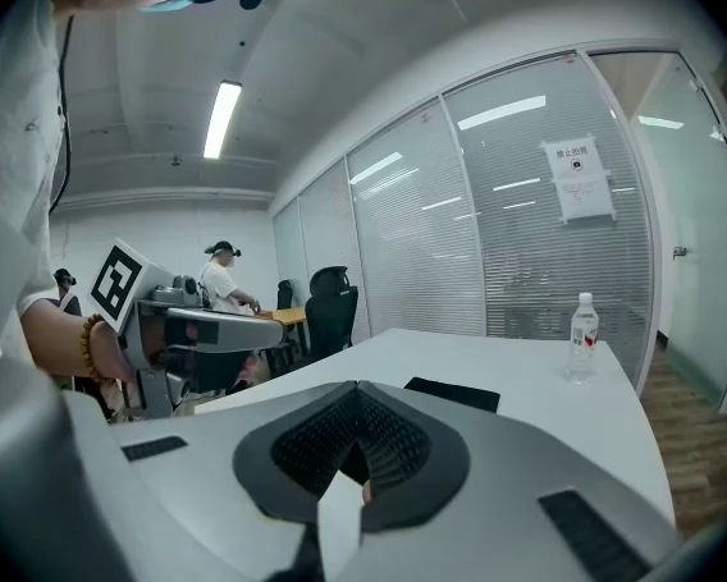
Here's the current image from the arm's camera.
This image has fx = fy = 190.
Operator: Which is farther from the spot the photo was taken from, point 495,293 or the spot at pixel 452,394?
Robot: point 495,293
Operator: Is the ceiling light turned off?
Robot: No, the ceiling light is on.
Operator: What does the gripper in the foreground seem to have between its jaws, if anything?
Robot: Something white, hard to identify
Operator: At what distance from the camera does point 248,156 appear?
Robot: about 248.8 cm
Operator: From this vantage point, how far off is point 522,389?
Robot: about 37.3 cm
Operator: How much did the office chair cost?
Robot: Can't tell from the photo
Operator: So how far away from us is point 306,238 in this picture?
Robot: about 253.9 cm
